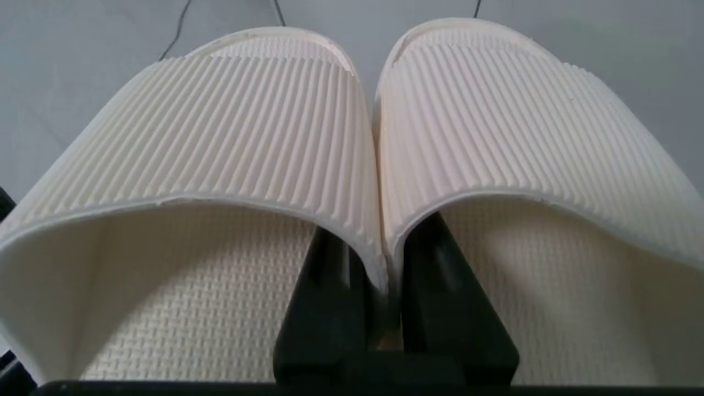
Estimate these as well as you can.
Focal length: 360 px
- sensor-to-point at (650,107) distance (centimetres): 24.8
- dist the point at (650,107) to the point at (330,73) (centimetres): 24.5
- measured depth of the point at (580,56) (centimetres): 25.6
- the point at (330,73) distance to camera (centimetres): 13.4
